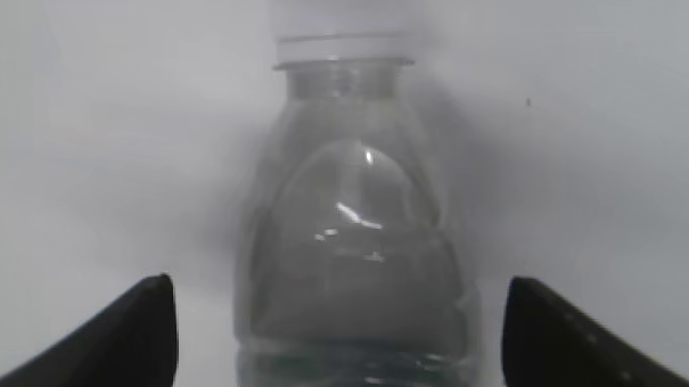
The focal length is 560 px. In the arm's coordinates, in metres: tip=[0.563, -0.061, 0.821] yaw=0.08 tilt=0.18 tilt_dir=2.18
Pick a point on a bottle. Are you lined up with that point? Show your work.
Bottle: at (354, 291)
Spot straight below the gripper: (344, 257)
Error right in the picture ~ 0.003 m
Error up in the picture ~ -0.009 m
Picture right, in the arm's axes = (cos(yaw), sin(yaw)) = (cos(0.08), sin(0.08)) = (0.997, 0.080)
Picture up, in the arm's axes = (-sin(yaw), cos(yaw)) = (-0.080, 0.997)
Move = error right * picture right + error up * picture up = 0.003 * (0.997, 0.080) + (-0.009) * (-0.080, 0.997) = (0.004, -0.009) m
Goal = tip + move = (0.563, -0.061) + (0.004, -0.009) = (0.567, -0.070) m
Length of the move = sqrt(0.004**2 + (-0.009)**2) = 0.010 m
Lined up (within 0.02 m)? 0.010 < 0.02, so yes
